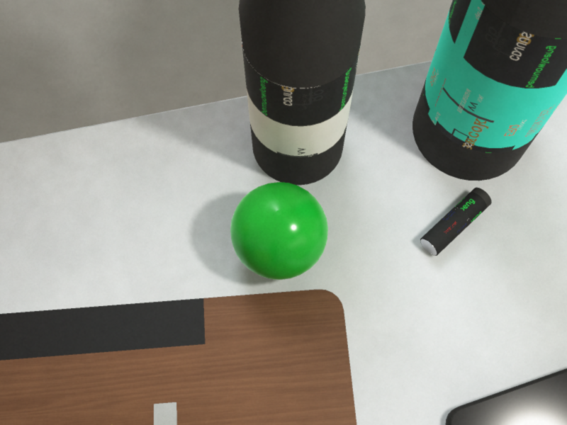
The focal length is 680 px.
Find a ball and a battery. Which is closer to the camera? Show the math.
Ball: at (279, 231), depth ≈ 36.8 cm
Battery: at (456, 221), depth ≈ 41.3 cm
Comparison: 36.8 < 41.3
Closer: ball
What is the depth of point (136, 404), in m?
0.387
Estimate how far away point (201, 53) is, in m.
0.753
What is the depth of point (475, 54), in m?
0.333
